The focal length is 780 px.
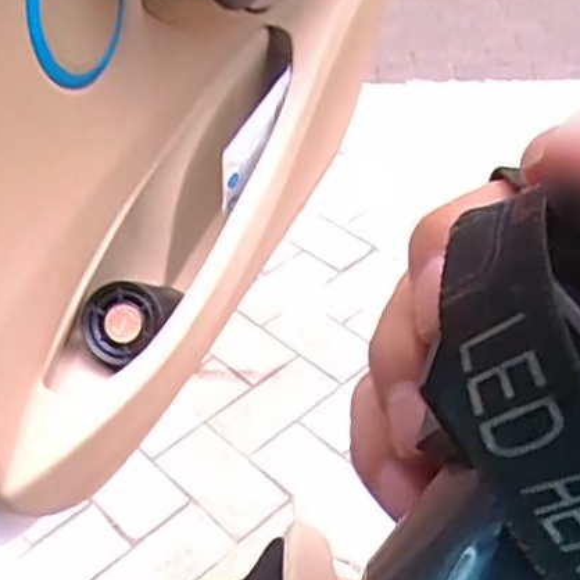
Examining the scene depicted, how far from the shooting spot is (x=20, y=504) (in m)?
0.56

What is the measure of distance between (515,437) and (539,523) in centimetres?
1.2

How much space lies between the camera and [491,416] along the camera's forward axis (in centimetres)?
10.1

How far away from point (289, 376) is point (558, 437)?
3.895ft

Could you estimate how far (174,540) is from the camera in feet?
3.54

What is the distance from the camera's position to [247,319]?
1445 millimetres

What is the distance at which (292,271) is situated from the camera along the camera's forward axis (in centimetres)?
151.9

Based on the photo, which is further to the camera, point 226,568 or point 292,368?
point 292,368

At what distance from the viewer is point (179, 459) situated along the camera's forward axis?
1180 millimetres

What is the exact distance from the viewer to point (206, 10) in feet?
2.04

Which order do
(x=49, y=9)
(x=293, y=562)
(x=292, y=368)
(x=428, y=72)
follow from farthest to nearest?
(x=428, y=72), (x=292, y=368), (x=49, y=9), (x=293, y=562)

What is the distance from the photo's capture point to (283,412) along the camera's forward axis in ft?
4.00

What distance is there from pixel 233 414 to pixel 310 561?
38.64 inches

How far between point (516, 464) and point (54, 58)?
1.608 ft

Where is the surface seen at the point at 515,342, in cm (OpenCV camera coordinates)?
(2.9, 0.7, 9.9)

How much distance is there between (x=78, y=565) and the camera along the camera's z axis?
3.441 feet

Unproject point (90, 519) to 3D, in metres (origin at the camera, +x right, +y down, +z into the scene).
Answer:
(-0.280, 0.324, 1.091)

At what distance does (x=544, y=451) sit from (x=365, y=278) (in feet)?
4.51

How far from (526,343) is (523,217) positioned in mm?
18

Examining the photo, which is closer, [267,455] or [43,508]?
[43,508]

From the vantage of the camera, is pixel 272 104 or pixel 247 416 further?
pixel 247 416

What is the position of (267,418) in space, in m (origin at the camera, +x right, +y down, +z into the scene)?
(-0.035, 0.201, 1.207)

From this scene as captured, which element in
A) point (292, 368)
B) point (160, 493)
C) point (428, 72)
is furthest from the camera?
point (428, 72)
